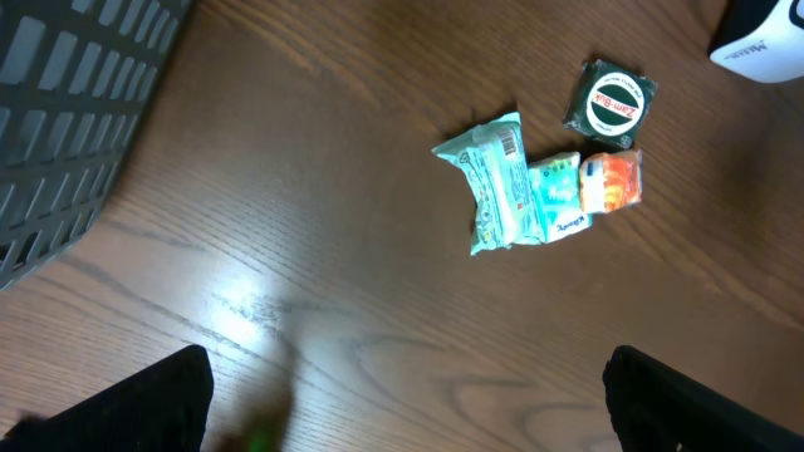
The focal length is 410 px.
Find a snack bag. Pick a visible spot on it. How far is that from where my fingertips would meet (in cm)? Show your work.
Where the fingertips would meet: at (400, 371), depth ~ 9.5 cm
Snack bag: at (609, 170), depth ~ 35.6 cm
Ahead = object depth - fingertip depth = 35.6 - 9.5 = 26.1 cm
Right of the fingertips ~ 18.1 cm
Down from the fingertips ~ -8.4 cm
Distance = sqrt(ahead**2 + right**2 + down**2) = sqrt(26.1**2 + 18.1**2 + (-8.4)**2) = 32.9 cm
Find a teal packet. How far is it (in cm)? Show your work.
Pixel: (484, 151)
Edges: (474, 128), (517, 243)
Span in pixels = sqrt((517 - 474)**2 + (243 - 128)**2) = 123 px
Physical span ~ 10.9 cm
Depth = focal length * physical span / span in pixels = 410 * 10.9 / 123 = 36.3 cm
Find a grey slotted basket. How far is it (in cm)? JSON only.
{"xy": [84, 48], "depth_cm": 20.0}
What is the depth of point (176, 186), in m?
0.339
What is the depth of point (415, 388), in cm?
41.7
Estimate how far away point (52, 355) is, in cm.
34.6
